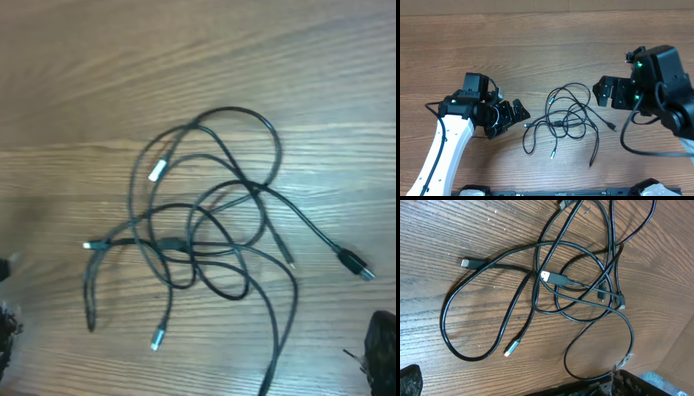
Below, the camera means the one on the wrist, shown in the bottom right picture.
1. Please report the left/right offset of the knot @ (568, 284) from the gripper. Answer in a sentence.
With respect to the gripper tips, the lateral displacement of the knot @ (568, 284) is 2.8 inches to the right.
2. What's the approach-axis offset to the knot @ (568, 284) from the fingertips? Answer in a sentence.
In the gripper's forward direction, the gap from the tips to the knot @ (568, 284) measures 8.0 inches.
